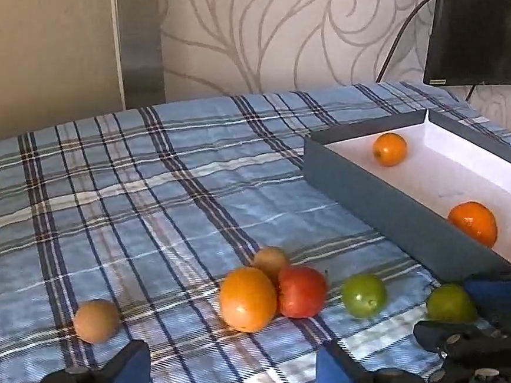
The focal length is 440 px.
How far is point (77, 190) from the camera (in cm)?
36.0
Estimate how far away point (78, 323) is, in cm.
22.7
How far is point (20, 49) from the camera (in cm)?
43.1
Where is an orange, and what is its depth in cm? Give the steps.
Pixel: (246, 293)
Endpoints: (248, 267), (248, 332)
Size in the image = 332 − 267 = 65 px
True size ≈ 3.6 cm
Distance from the camera = focal length × true size ÷ size in the image = 440 × 3.6 ÷ 65 = 24.4 cm
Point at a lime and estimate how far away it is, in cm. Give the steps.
Pixel: (364, 290)
Endpoints: (357, 274), (371, 316)
Size in the image = √((371 − 357)² + (316 − 274)²) = 44 px
True size ≈ 2.5 cm
Distance from the camera = focal length × true size ÷ size in the image = 440 × 2.5 ÷ 44 = 25.0 cm
